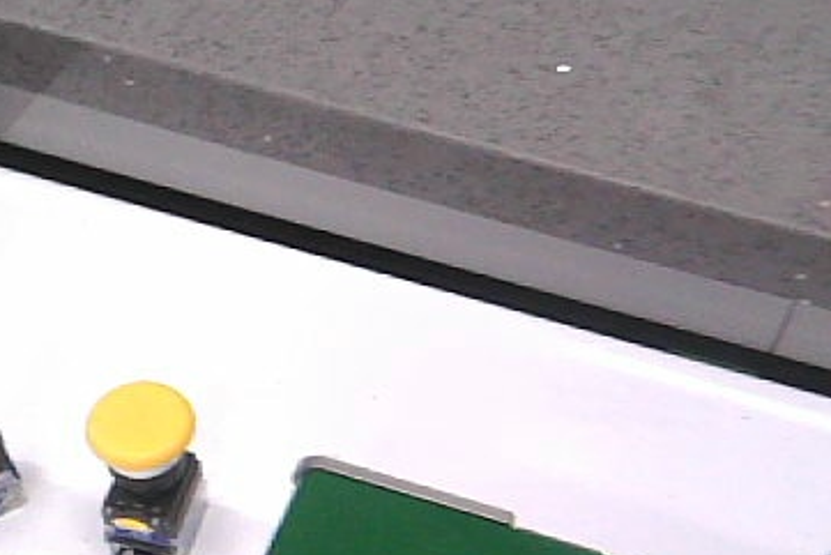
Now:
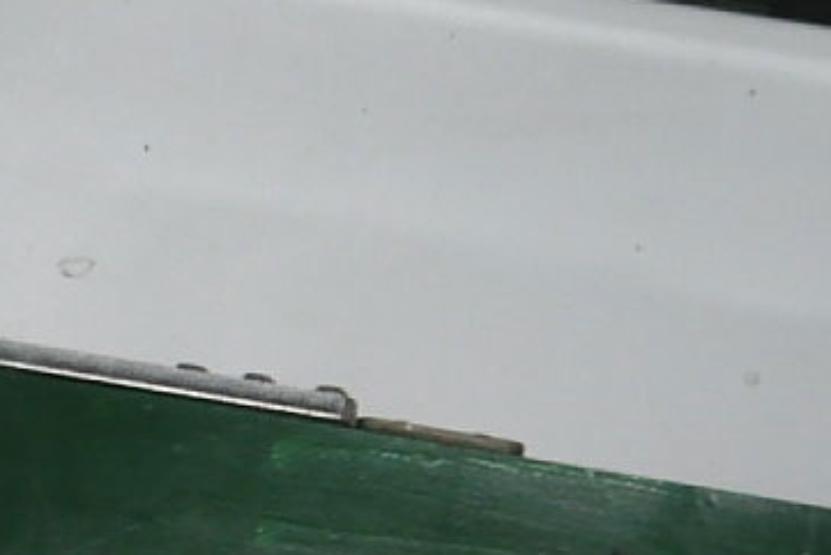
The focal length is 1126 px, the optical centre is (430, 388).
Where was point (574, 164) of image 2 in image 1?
[633, 443]
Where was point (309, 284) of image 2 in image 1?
[465, 487]
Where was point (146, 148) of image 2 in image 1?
[374, 399]
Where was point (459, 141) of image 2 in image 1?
[563, 420]
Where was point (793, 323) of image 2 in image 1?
[764, 552]
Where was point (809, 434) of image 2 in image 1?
out of view
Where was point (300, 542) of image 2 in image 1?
out of view
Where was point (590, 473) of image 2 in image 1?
out of view
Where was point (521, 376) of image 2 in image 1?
out of view
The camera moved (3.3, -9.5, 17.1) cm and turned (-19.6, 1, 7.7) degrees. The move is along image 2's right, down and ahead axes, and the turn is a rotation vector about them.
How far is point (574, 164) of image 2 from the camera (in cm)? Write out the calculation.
Match in image 1: (633, 443)
Lens distortion: small
Without the rotation = (633, 443) rotated by (19.6, -1, -7.7) degrees = (601, 21)
Disparity in y = 21 - 164 = -143 px
Pixels from centre = 21 - 388 = -367 px
Depth = (focal length * move down - pixels from centre * move ahead) / disparity = (1126 * (-9.5) - (-367) * 17.1) / (-143) = (-10697 - (-6275.7)) / (-143) = -4421.3 / (-143) = 30.9 cm
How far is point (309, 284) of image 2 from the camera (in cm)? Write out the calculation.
Match in image 1: (465, 487)
Lens distortion: small
Without the rotation = (465, 487) rotated by (19.6, -1, -7.7) degrees = (433, 92)
Disparity in y = 92 - 284 = -192 px
Pixels from centre = 92 - 388 = -296 px
Depth = (focal length * move down - pixels from centre * move ahead) / disparity = (1126 * (-9.5) - (-296) * 17.1) / (-192) = (-10697 - (-5061.6)) / (-192) = -5635.4 / (-192) = 29.4 cm
